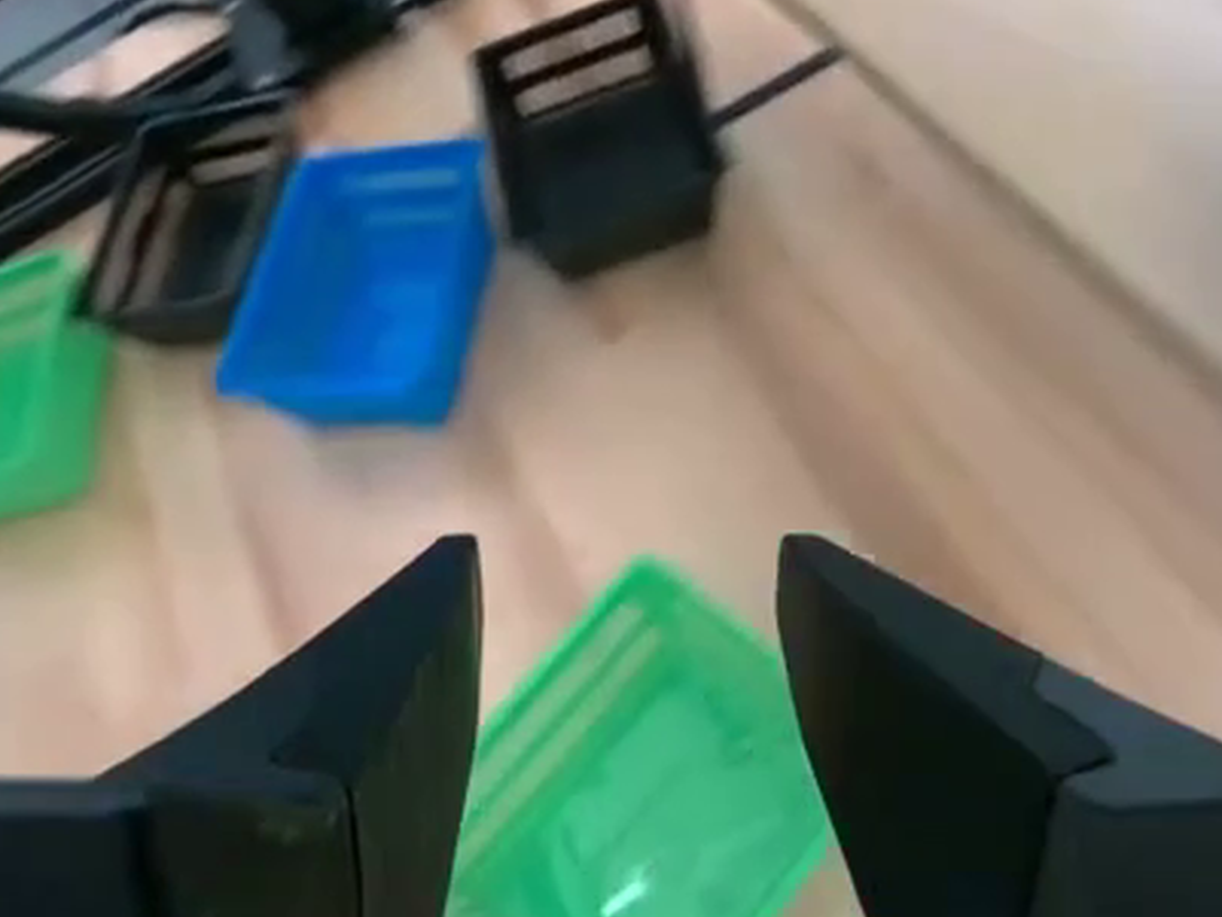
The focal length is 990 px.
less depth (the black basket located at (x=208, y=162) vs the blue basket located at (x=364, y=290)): The blue basket.
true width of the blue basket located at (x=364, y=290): 11.8 cm.
